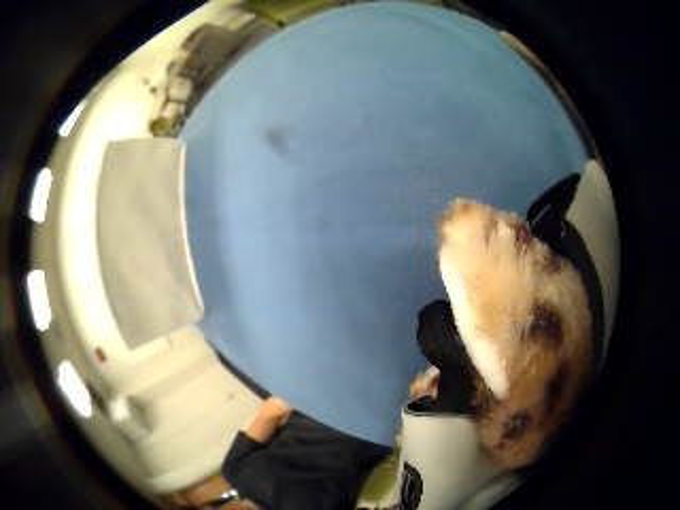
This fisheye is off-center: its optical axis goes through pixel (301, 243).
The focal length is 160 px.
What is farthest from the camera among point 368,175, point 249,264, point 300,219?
point 249,264

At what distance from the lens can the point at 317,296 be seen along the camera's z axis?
0.117 meters

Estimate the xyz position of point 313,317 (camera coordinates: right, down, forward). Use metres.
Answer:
(0.009, 0.058, 0.122)

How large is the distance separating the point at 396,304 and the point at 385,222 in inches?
1.91

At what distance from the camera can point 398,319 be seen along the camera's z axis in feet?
0.278

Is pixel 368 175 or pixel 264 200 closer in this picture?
pixel 368 175

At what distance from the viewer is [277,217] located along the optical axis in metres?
0.127

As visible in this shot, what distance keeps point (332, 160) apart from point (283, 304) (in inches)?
4.72

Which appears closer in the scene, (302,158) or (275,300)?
(302,158)

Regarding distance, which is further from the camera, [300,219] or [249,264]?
[249,264]

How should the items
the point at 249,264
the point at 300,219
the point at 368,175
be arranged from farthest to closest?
the point at 249,264, the point at 300,219, the point at 368,175

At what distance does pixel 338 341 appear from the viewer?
0.112 metres

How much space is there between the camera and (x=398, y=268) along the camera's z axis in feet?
0.268

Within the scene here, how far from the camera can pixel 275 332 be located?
0.505 ft

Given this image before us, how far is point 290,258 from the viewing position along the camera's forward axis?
0.126 metres

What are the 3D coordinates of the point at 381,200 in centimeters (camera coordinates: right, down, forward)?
(4.2, -2.3, 8.2)

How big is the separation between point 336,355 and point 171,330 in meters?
0.259

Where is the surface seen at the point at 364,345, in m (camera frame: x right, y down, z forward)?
(0.044, 0.071, 0.100)

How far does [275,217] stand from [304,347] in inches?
4.61

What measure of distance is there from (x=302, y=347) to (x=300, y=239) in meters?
0.100

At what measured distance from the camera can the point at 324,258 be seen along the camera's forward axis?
0.109 meters

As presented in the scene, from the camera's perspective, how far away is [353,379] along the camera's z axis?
0.356 ft

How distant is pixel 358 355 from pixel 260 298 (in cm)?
10.3
